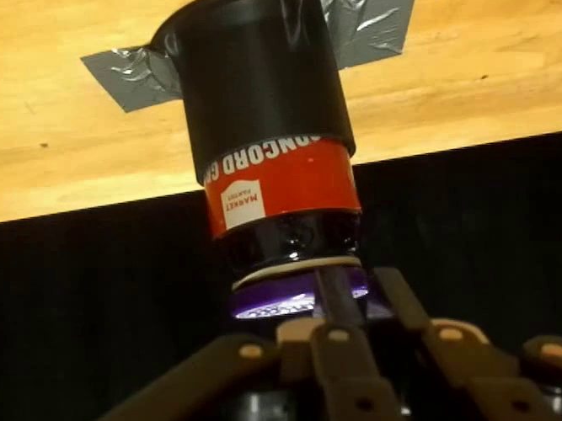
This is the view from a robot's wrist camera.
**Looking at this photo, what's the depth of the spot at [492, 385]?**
10.1 centimeters

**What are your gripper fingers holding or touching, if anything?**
They appear to be gripping the purple lid of a jar.

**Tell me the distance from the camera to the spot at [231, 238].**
26.5 centimeters

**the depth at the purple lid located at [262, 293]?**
25.5 centimeters

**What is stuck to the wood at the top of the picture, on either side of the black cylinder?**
Silver duct tape

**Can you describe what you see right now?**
A jar with a red label and a purple lid sticks out of a black cylinder taped to a light wooden surface, with dark gripper fingers at its lid.

